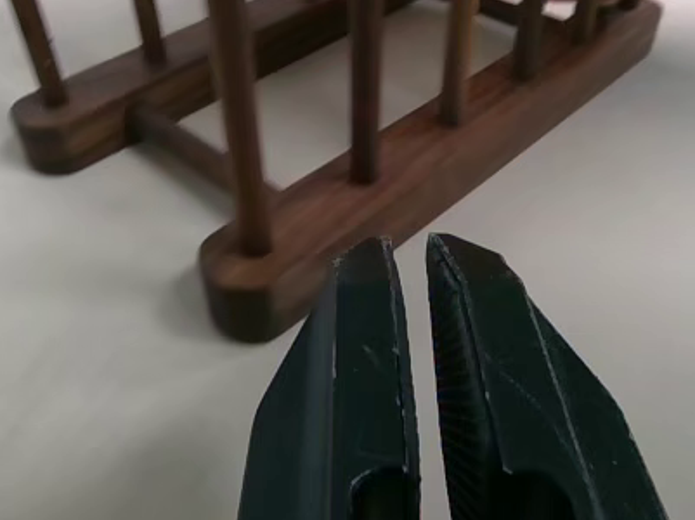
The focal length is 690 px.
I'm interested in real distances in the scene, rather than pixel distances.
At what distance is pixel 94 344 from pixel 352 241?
6.7cm

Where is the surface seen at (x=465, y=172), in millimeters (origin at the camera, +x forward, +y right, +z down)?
(201, 35, -26)

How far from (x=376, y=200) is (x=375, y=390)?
118mm

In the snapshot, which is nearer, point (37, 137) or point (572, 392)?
point (572, 392)

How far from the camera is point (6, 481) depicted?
13.8cm

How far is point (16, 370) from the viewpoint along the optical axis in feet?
0.51

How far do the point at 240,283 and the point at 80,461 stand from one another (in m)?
0.05

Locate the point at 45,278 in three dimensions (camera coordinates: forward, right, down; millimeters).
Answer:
(176, -78, 5)

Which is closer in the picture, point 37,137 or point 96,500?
point 96,500

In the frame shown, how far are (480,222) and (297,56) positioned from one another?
113 mm

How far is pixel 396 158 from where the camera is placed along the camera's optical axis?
0.630 ft

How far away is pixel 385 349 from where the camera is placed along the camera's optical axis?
7.1cm

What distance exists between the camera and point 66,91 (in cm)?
21.5

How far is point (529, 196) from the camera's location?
8.00 inches

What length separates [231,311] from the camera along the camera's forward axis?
0.16 meters

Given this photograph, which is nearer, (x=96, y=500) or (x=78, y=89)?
(x=96, y=500)

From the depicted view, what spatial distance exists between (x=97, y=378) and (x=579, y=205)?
13.8 cm

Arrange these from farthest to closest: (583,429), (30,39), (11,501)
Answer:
1. (30,39)
2. (11,501)
3. (583,429)

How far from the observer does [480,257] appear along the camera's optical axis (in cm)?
8.6

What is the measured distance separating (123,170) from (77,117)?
0.02 metres

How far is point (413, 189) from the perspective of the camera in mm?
187

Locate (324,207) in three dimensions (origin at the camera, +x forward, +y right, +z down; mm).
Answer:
(178, -6, -14)

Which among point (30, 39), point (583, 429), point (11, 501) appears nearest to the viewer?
point (583, 429)
